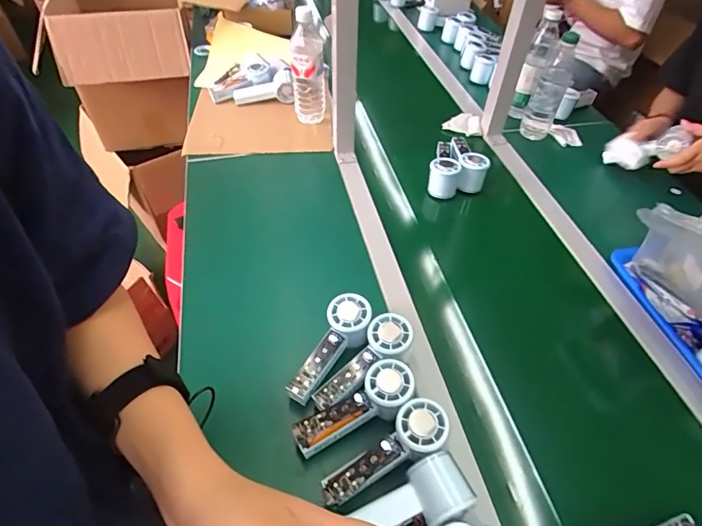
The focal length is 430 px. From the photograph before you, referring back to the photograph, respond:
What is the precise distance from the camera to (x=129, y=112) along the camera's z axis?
52.00 inches

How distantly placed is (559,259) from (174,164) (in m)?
1.170

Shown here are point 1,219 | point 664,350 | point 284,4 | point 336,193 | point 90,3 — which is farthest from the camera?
point 90,3

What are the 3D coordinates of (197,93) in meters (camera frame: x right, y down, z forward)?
(-0.359, -0.397, 1.020)

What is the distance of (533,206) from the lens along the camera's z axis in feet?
2.617

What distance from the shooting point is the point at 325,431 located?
475 mm

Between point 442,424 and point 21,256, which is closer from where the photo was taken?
point 21,256

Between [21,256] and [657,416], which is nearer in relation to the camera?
[21,256]

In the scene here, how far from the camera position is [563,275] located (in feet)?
2.594

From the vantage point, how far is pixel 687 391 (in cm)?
55.5

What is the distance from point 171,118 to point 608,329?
1.260 m

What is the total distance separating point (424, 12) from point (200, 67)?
67.7 cm

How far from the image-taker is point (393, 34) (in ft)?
4.580

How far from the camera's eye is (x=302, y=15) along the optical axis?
78.8 centimetres

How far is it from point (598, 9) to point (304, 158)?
4.189ft

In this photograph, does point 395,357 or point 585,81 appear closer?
point 395,357

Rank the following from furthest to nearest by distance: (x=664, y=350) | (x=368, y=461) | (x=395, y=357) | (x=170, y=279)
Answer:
(x=170, y=279)
(x=664, y=350)
(x=395, y=357)
(x=368, y=461)

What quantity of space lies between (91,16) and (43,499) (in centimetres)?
127.9

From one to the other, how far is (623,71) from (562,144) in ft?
3.105

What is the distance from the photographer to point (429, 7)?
126.6cm

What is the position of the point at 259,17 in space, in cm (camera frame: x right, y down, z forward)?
(-23.0, -62.1, 109.7)

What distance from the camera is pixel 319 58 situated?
2.758ft

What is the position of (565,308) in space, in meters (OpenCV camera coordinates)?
(0.411, 0.087, 0.812)
